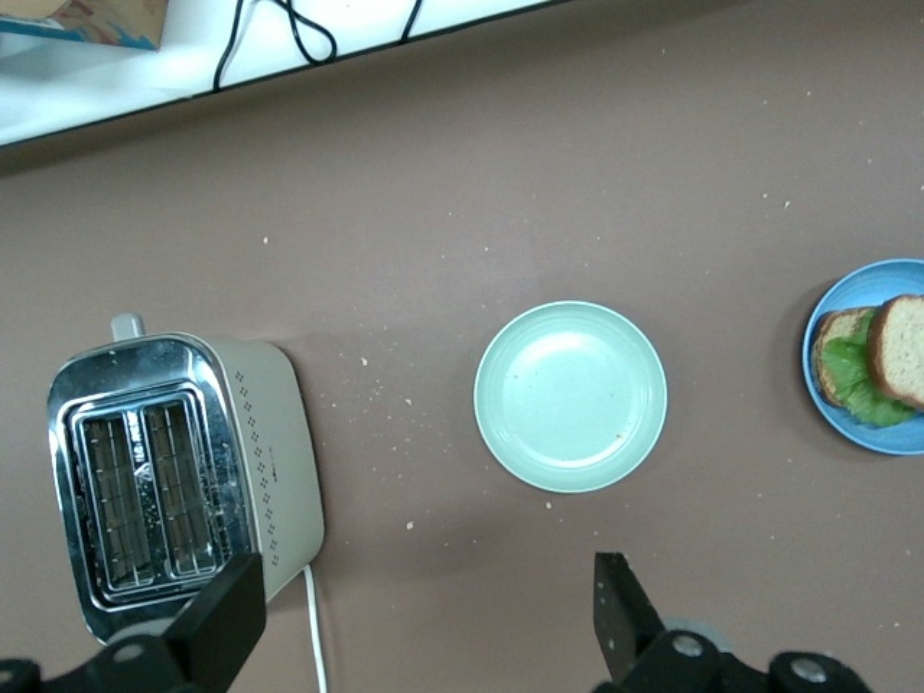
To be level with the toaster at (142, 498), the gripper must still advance 26.6 centimeters.
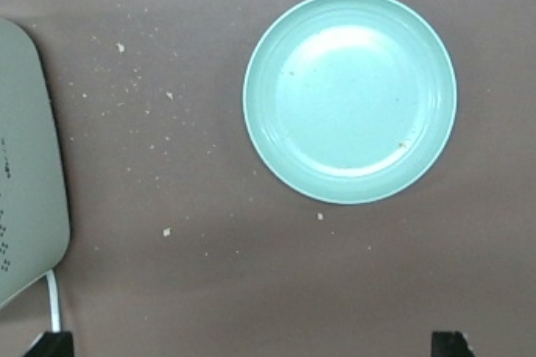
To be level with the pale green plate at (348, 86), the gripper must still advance 41.7 centimeters.
